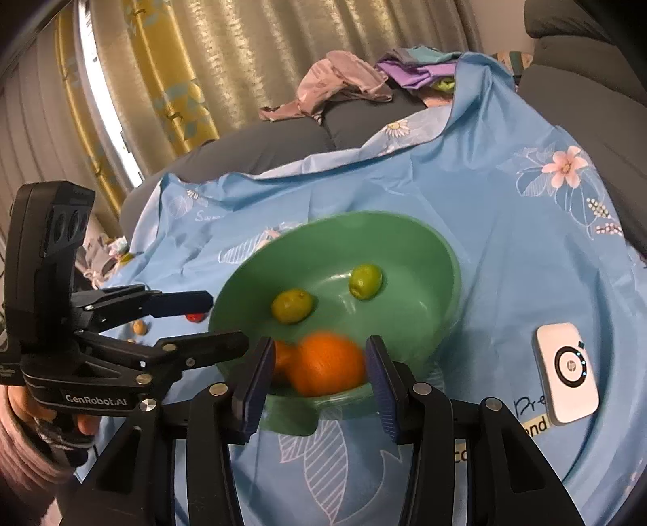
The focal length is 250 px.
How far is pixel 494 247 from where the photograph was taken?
26.5cm

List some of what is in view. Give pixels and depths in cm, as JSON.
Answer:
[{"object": "bigger orange", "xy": [327, 364], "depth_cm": 17.3}, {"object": "green bowl", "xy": [404, 226], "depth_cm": 22.4}]

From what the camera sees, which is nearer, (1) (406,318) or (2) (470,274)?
(1) (406,318)

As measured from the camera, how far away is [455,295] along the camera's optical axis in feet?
0.453

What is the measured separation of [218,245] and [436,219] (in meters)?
0.402

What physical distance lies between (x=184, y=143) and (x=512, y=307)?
3.997 ft

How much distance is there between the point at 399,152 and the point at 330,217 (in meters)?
0.376

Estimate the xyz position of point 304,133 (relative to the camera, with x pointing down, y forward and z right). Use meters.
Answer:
(-0.374, 0.569, -0.047)

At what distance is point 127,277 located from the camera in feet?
1.664

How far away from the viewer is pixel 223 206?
61.7cm

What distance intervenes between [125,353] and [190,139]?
3.722 feet

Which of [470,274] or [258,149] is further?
[258,149]

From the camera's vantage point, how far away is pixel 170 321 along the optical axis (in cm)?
34.7

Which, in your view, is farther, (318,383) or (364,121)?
(364,121)

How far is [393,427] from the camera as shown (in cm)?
6.7

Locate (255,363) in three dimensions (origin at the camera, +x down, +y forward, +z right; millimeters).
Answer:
(35, 94, -27)

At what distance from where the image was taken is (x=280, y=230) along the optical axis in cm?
40.0

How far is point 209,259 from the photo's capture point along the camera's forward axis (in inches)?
15.51
